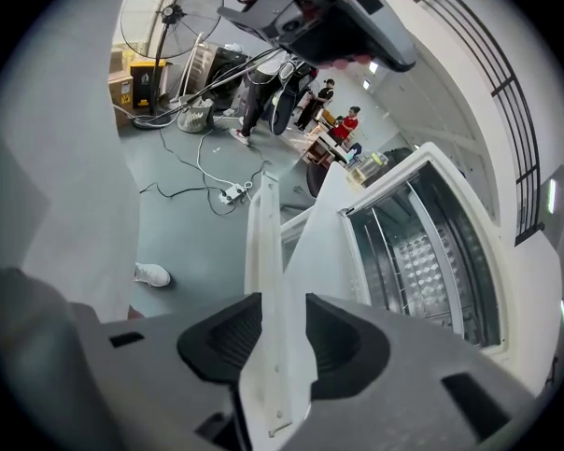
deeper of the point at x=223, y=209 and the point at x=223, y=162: The point at x=223, y=162.
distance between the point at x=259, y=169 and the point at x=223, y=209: 0.7 m.
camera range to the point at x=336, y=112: 4.4 m.
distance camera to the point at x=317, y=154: 2.3 m.
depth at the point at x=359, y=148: 4.3 m.
